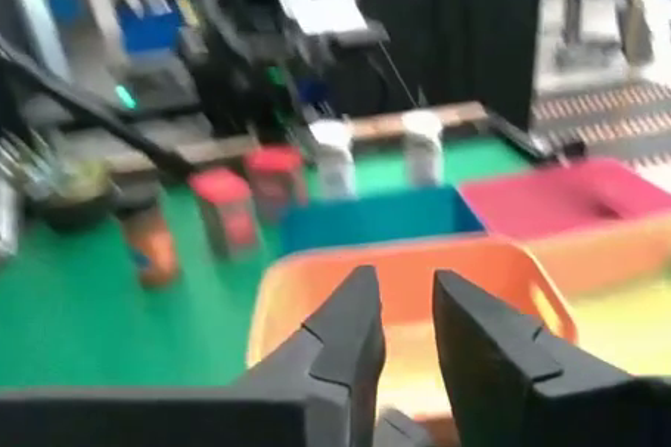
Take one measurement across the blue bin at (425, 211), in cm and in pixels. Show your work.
Physical span ≈ 19.7 cm
Edge pixels: (281, 230), (468, 207)
Span in the image = √((468 - 281)² + (230 - 207)²) = 188 px
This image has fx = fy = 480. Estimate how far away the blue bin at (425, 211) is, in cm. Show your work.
Distance = focal length × physical span / span in the image = 480 × 19.7 / 188 = 50.3 cm
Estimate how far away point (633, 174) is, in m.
0.50
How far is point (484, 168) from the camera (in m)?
0.70
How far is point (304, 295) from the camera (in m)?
0.39
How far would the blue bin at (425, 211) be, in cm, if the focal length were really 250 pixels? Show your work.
Distance = focal length × physical span / span in the image = 250 × 19.7 / 188 = 26.2 cm
